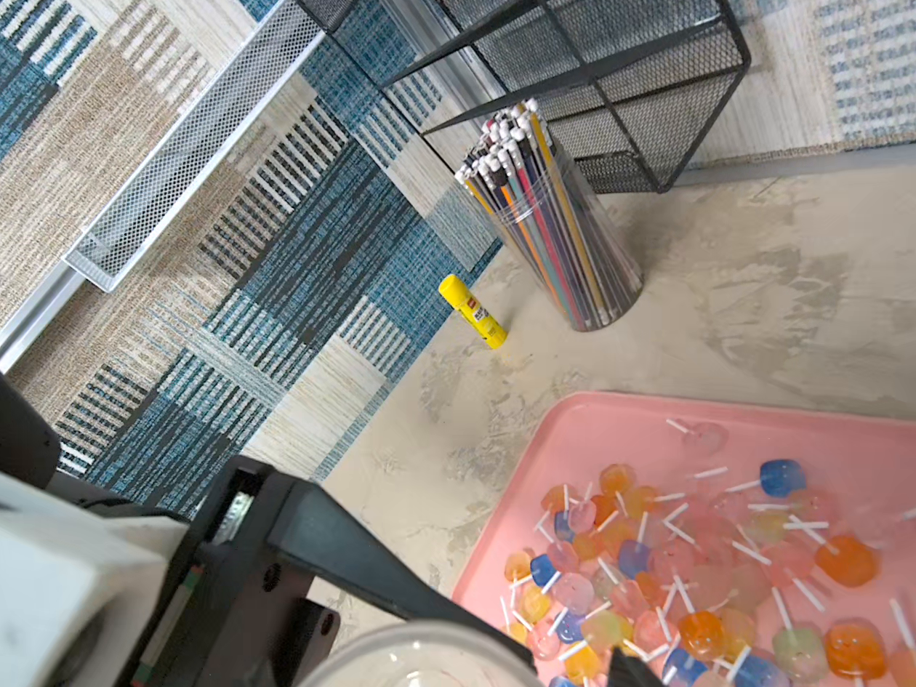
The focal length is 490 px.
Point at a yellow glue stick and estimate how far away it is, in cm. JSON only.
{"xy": [455, 291], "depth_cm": 54.6}
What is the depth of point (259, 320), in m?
0.695
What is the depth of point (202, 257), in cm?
64.2
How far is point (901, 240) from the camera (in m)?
0.321
